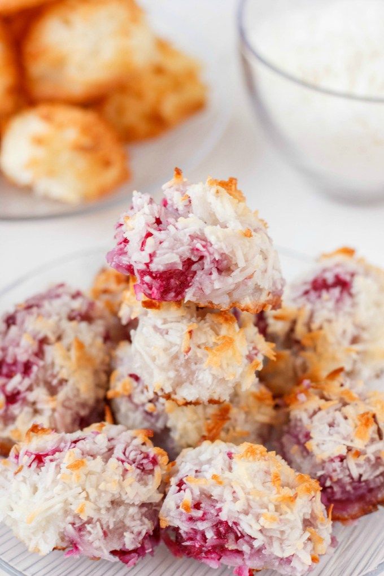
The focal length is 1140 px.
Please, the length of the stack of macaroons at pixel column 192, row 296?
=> About 67mm.
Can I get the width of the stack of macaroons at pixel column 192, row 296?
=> About 41mm.
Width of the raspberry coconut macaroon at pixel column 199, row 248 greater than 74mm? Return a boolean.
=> False
